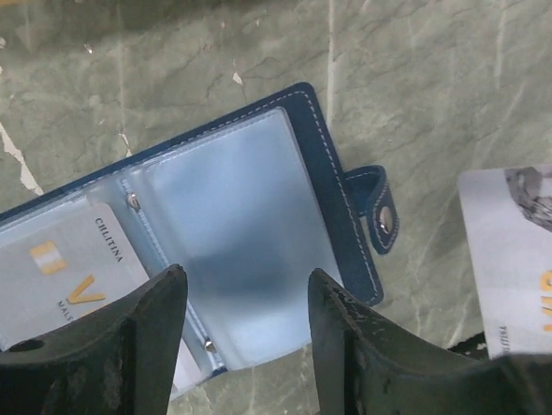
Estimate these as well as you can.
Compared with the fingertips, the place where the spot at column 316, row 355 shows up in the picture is lower.
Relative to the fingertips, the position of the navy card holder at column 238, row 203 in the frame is higher.
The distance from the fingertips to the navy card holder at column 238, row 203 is 1.0 in.
